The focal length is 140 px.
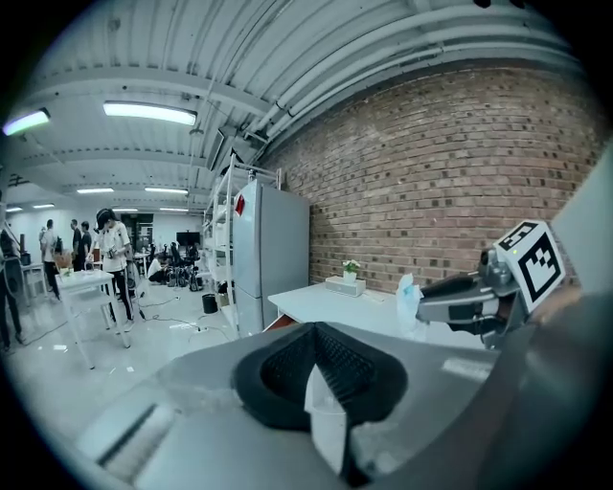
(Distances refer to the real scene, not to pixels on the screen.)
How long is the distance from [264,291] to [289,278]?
0.239 metres

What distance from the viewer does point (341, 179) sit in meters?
1.119

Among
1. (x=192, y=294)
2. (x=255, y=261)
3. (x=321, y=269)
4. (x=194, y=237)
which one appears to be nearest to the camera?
(x=255, y=261)

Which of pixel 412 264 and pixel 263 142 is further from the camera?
pixel 263 142

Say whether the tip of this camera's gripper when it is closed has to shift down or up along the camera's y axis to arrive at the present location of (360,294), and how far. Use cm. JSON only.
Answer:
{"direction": "down", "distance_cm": 24.1}

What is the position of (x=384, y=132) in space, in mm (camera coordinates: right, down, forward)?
(543, -846, 825)

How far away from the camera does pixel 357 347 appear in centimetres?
6.9

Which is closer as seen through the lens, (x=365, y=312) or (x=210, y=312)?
(x=365, y=312)

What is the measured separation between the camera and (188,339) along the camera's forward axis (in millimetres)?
1156

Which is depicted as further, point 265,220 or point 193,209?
point 193,209

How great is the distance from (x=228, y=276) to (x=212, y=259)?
1.006m

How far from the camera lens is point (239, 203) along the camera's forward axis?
41.73 inches

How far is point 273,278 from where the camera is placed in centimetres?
106.0

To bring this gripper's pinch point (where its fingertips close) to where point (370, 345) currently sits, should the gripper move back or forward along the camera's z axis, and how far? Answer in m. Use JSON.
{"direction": "back", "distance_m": 0.041}

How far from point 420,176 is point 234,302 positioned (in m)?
1.868

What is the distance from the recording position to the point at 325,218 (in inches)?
49.53

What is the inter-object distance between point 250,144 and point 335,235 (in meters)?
1.905

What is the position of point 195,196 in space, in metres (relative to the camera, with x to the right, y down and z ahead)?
(-3.824, -1.707, 3.944)

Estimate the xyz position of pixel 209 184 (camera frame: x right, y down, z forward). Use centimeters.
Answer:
(-304.9, -191.8, 363.8)

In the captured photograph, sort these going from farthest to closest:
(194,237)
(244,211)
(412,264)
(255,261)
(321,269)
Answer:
(194,237) → (321,269) → (244,211) → (255,261) → (412,264)

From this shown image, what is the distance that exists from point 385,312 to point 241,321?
4.097 ft

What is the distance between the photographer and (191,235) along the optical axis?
3944mm

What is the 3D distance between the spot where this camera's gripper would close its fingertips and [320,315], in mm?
580

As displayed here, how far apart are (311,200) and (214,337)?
1848 mm

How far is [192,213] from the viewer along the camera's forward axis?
416.0 centimetres

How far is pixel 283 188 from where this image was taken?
5.605 feet

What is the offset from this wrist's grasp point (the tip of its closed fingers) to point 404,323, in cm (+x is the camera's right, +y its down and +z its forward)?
(11.8, 4.9, 5.1)
